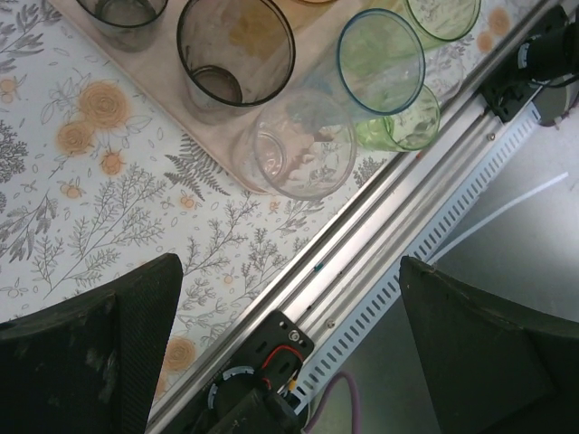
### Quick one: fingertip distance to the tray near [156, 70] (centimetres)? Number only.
29.4

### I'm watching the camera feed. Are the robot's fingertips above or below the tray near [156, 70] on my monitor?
below

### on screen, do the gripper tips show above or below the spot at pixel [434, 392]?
above

